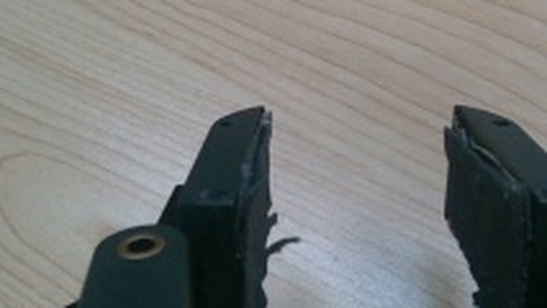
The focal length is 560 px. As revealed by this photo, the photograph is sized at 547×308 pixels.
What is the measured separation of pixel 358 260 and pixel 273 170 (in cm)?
3.3

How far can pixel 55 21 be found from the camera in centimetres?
19.2

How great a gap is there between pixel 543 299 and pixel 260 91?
0.104m

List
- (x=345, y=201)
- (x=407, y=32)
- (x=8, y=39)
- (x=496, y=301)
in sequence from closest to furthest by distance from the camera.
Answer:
(x=496, y=301), (x=345, y=201), (x=407, y=32), (x=8, y=39)

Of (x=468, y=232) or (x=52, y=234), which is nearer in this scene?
(x=468, y=232)

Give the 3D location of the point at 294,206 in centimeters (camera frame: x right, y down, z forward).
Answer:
(0.5, 1.3, 13.9)

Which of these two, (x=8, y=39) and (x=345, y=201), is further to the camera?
(x=8, y=39)

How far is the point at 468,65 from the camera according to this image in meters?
0.155

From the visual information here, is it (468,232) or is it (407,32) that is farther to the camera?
(407,32)

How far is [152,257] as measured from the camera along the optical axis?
0.220ft

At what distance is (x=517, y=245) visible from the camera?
0.073 meters

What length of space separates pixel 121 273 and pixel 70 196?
0.093 metres

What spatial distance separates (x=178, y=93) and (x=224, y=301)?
10.0 centimetres

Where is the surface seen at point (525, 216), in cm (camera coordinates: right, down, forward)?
(3.3, 0.8, 7.1)

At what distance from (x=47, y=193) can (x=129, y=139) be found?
25mm

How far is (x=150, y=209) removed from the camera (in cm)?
14.5

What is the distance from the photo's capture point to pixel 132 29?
184 mm

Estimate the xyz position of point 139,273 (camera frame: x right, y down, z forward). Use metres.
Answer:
(-0.015, 0.013, 0.065)

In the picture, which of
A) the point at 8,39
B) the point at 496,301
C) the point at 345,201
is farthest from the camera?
the point at 8,39

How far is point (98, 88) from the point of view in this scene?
0.171m

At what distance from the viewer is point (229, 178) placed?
0.253 ft

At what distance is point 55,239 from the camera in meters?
0.145

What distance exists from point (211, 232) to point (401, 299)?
65 mm
